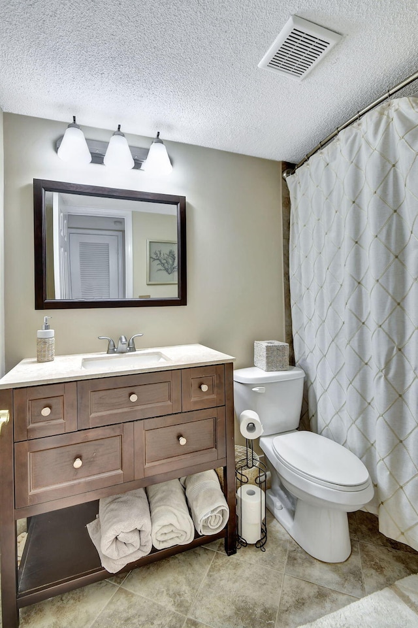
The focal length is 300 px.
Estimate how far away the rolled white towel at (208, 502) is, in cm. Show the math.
Endpoints: (198, 473), (216, 534)
True span ~ 30.7 cm
Span in the image = sqrt((216 - 198)**2 + (534 - 473)**2) = 64 px
Distance = focal length * true span / span in the image = 300 * 30.7 / 64 = 143.9 cm
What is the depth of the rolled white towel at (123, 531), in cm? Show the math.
Endpoints: (100, 499), (119, 571)
True span ~ 32.0 cm
Span in the image = sqrt((119 - 100)**2 + (571 - 499)**2) = 74 px
Distance = focal length * true span / span in the image = 300 * 32.0 / 74 = 129.7 cm
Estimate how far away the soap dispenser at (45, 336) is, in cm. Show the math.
Endpoints: (45, 316), (45, 362)
True span ~ 22.5 cm
Span in the image = 362 - 316 = 46 px
Distance = focal length * true span / span in the image = 300 * 22.5 / 46 = 146.7 cm
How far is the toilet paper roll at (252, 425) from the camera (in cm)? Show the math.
Endpoints: (251, 410), (251, 440)
True span ~ 15.9 cm
Span in the image = 440 - 410 = 30 px
Distance = focal length * true span / span in the image = 300 * 15.9 / 30 = 159.0 cm
